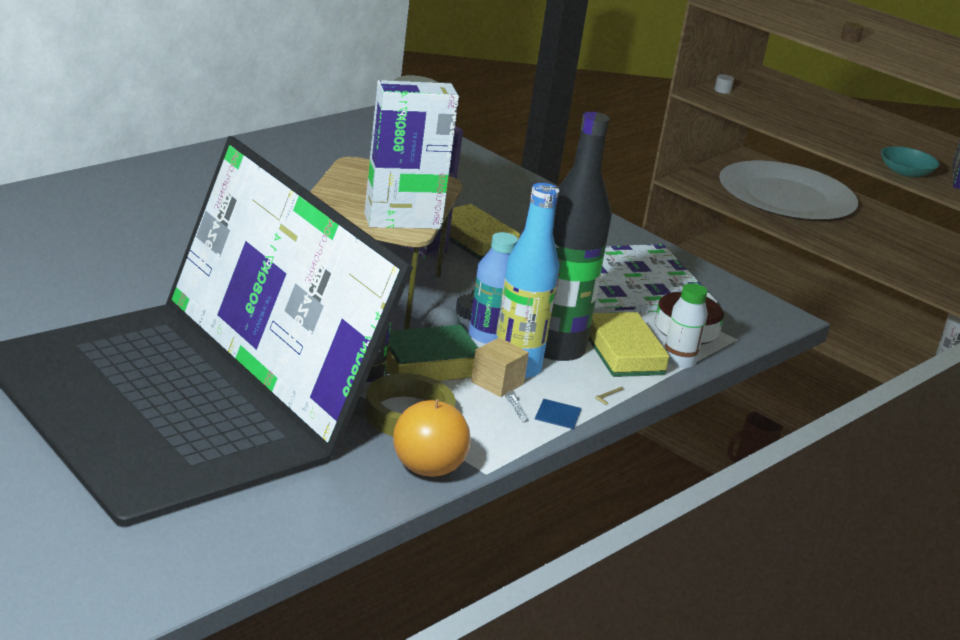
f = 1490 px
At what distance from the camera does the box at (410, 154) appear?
171 cm
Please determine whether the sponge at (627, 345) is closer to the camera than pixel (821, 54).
yes
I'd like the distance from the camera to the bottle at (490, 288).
178 cm
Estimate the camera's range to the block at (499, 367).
169 cm
